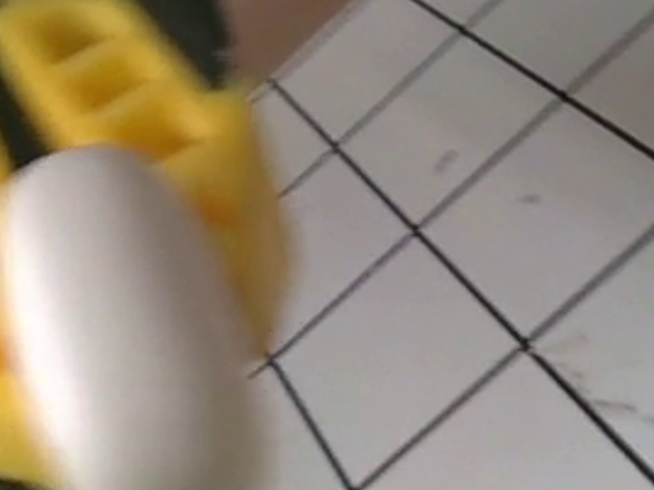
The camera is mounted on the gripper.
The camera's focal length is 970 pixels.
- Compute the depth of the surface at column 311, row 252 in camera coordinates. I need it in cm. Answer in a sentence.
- Seen from the camera, the surface at column 311, row 252 lies at a depth of 53 centimeters.
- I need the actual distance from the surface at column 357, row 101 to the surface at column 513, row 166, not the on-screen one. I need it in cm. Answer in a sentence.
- In the real scene, the surface at column 357, row 101 and the surface at column 513, row 166 are separated by 14 centimeters, point to point.
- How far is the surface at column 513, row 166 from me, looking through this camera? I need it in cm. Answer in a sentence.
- The distance from the camera to the surface at column 513, row 166 is 48 centimeters.
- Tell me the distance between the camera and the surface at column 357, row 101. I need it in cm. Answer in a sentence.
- Measured from the camera, the surface at column 357, row 101 is 59 centimeters away.
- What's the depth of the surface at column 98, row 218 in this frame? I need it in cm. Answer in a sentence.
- The surface at column 98, row 218 appears at a camera distance of 9 centimeters.
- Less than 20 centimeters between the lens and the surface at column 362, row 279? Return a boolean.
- False
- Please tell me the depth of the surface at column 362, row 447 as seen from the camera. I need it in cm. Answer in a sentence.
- The camera is separated from the surface at column 362, row 447 by 44 centimeters.
